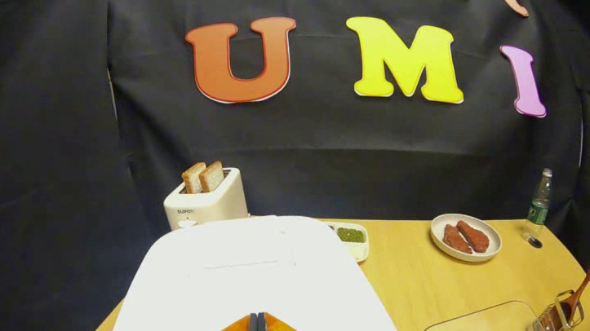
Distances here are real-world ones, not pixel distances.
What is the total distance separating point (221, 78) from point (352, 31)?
0.393 metres

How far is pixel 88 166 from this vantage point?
55.8cm

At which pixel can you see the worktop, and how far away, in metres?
(399, 275), 0.419 metres

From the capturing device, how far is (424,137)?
0.671 m

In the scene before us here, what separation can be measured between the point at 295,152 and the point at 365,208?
27.3 centimetres

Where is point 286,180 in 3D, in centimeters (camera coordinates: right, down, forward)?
(-2.2, 4.7, 71.5)

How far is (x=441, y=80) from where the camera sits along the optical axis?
2.045ft

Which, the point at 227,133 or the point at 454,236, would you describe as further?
the point at 227,133

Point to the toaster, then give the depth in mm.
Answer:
[205, 205], 435 mm

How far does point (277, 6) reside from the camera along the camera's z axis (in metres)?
0.619

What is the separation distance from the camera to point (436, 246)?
19.38 inches

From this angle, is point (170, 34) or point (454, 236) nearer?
point (454, 236)

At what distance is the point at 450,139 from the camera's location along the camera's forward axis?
0.656 meters

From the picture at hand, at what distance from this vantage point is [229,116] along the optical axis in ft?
2.246

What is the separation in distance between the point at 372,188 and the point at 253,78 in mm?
476

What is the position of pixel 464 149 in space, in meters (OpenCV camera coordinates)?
(0.500, -0.074, 0.651)

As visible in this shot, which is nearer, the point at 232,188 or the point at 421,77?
the point at 232,188

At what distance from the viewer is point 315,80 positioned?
26.10 inches

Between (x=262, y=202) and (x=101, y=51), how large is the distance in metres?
0.739
